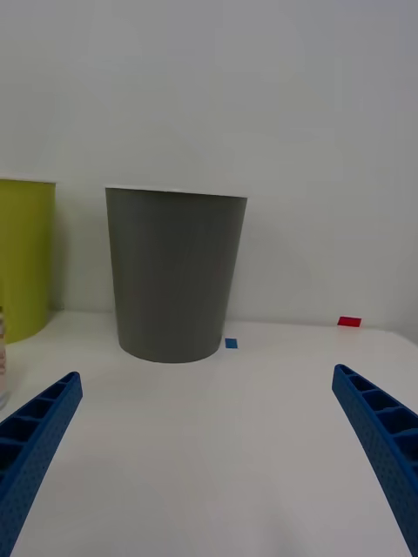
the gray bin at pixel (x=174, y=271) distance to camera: 42.3 centimetres
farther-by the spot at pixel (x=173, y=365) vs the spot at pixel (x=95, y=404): 9.6 centimetres
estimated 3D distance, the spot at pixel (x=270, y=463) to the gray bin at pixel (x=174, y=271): 23.2 centimetres
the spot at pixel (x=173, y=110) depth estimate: 54.3 centimetres
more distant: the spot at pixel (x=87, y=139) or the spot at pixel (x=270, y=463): The spot at pixel (x=87, y=139)
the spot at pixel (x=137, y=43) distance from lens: 51.4 centimetres
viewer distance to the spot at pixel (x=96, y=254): 60.8 centimetres
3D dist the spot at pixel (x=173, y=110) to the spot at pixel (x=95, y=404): 44.7 centimetres
